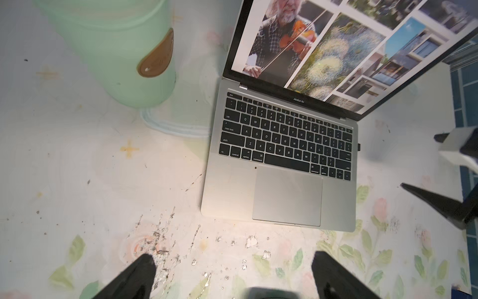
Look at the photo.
Please say if the pale green cup at 124,51 is on the left or right of the tool.
left
Looking through the gripper camera, what's the vertical distance between the gripper's aim line and the pale green cup at 124,51 in inches? No need to be exact. Write numbers in words.
up by four inches
Forward gap along the approach axis between gripper tips and the pale green cup at 124,51 in inches? No need to be exact. Write numbers in words.
four inches
